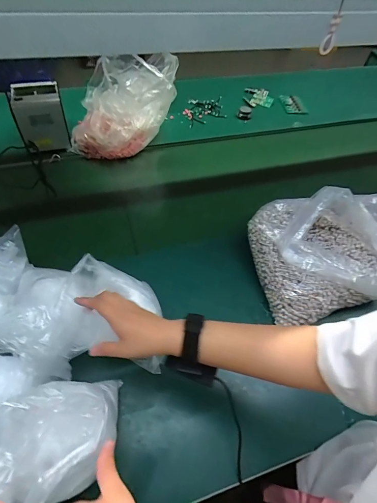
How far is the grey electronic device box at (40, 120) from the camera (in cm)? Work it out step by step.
Opposite edges: (30, 82), (46, 151)
Physical size ~ 20.2 cm
Size in the image = sqrt((46 - 30)**2 + (151 - 82)**2) = 71 px
Focal length ~ 290 px
Distance = focal length * physical size / size in the image = 290 * 20.2 / 71 = 82.5 cm
